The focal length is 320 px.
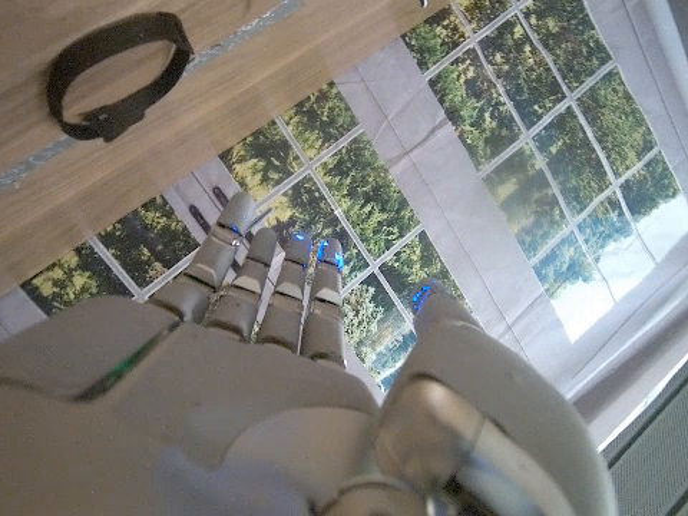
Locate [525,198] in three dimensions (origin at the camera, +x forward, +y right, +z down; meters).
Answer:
(0.646, 0.348, -0.105)

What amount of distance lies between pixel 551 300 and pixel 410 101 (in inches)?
18.02

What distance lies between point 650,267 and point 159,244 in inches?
38.44

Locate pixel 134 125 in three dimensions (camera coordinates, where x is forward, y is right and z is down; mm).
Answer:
(263, -176, -102)

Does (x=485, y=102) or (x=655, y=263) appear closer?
(x=485, y=102)

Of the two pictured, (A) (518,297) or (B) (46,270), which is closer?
(B) (46,270)

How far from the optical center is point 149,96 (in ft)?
0.777

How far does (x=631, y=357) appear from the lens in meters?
0.730

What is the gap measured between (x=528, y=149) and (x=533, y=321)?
1.023ft

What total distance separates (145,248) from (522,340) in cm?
70.1

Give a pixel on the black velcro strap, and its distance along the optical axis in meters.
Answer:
[121, 72], 0.200 meters

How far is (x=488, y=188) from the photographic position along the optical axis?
24.59 inches

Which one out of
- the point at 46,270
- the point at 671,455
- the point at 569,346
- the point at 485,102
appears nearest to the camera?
the point at 46,270

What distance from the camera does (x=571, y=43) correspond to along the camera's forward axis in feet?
2.189

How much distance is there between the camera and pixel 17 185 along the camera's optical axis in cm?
22.9

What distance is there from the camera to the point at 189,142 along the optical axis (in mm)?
376

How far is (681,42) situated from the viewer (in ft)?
2.359

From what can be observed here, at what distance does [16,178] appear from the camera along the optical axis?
22.1 cm
